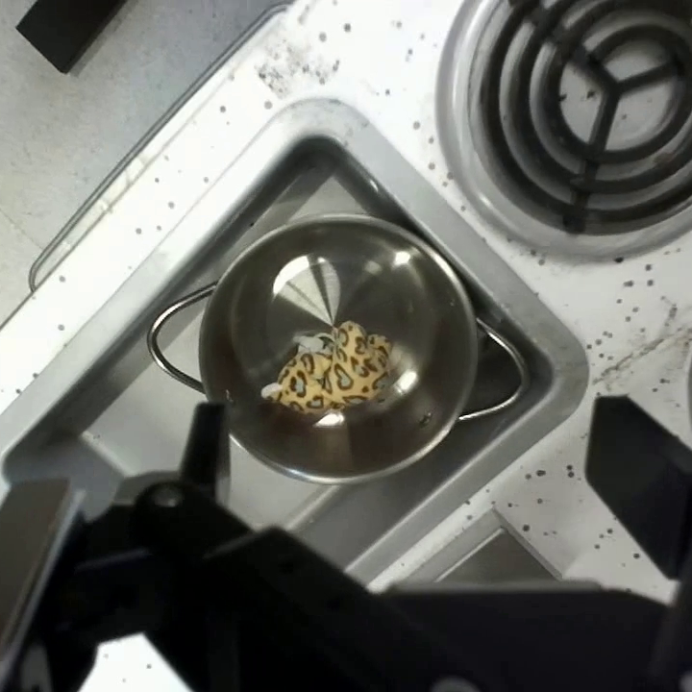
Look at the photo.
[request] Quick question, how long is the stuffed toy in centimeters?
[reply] It's 6.7 cm long.
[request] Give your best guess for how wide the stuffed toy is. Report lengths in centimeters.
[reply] 4.1 cm, roughly.
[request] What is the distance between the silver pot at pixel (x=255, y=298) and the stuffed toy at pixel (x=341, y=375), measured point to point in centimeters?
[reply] Close to 5.6 cm.
